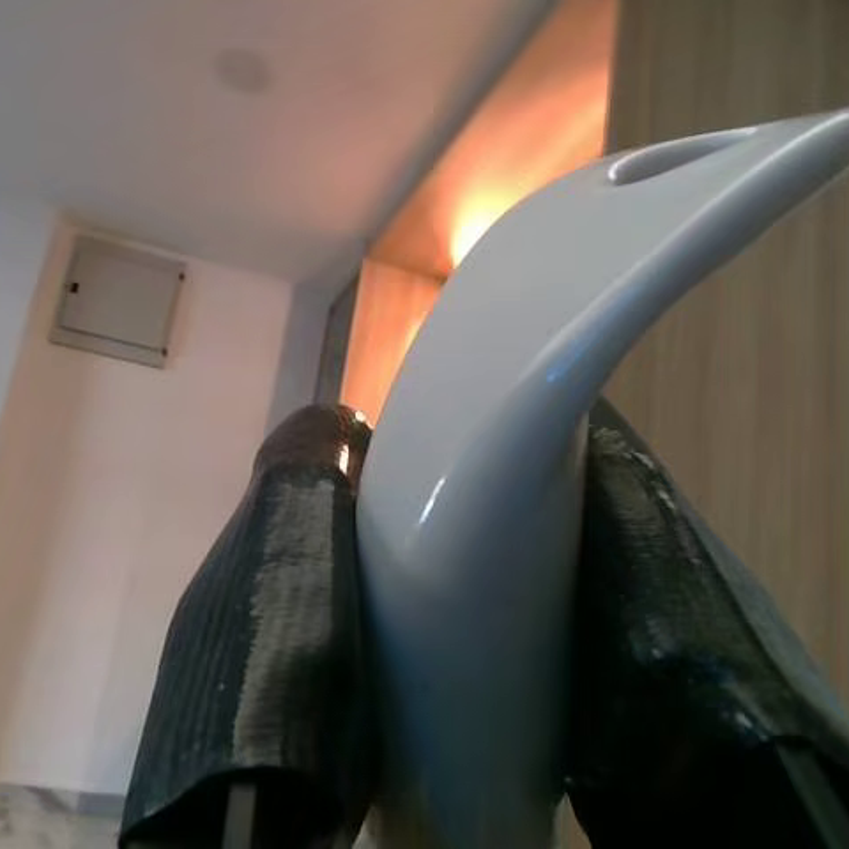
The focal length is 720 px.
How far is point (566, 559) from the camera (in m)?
0.062
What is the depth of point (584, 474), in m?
0.062
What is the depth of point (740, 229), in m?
0.059
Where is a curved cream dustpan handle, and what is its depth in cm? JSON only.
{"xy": [467, 520], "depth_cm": 5.8}
